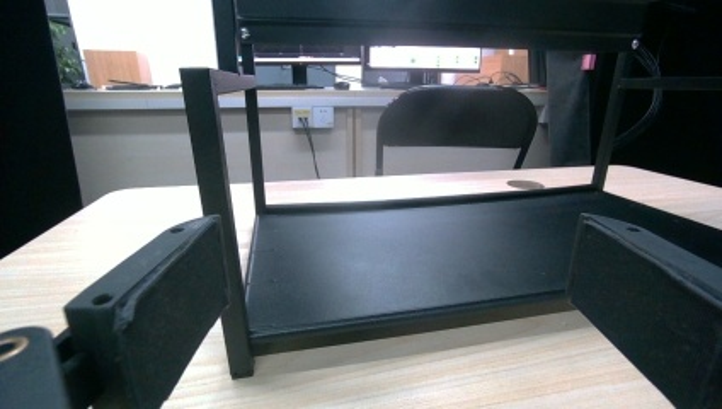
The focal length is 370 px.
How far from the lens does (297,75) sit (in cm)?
190.4

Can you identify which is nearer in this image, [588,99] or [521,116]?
[521,116]

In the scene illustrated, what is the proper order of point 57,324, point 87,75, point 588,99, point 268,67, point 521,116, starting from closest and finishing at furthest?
point 57,324, point 521,116, point 588,99, point 268,67, point 87,75

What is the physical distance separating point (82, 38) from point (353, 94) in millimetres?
2889

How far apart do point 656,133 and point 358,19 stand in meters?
1.466

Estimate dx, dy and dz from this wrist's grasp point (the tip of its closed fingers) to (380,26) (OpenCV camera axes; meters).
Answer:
(0.007, -0.166, 0.213)

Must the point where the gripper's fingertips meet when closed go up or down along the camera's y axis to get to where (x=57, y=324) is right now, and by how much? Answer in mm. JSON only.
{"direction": "down", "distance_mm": 78}

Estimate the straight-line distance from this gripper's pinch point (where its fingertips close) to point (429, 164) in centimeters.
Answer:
155.4

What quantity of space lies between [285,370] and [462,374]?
0.101 meters

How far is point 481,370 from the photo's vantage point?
212 mm

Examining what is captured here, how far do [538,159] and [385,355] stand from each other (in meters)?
1.773

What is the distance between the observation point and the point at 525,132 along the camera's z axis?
1.118 meters

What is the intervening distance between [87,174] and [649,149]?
2.113m

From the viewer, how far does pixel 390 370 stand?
0.213 metres

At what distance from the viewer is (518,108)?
1.070 m

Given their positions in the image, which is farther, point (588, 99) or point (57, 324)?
point (588, 99)

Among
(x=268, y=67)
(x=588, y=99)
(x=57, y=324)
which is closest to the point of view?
(x=57, y=324)

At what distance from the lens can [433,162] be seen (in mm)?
1631

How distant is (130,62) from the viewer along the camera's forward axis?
313.5 centimetres

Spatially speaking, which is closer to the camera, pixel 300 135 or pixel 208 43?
pixel 300 135

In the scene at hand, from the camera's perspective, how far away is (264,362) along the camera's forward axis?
0.220 m

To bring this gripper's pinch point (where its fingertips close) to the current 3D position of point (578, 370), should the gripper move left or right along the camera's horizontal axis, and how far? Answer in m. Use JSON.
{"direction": "right", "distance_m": 0.114}

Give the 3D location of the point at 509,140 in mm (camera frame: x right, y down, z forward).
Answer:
(456, -199, 1137)

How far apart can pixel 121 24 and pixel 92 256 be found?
3.590m

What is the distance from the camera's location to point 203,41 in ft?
10.601

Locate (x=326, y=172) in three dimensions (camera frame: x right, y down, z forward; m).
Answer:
(-0.154, -0.142, 1.626)

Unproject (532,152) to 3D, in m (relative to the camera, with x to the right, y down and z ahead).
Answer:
(0.824, -0.256, 1.785)
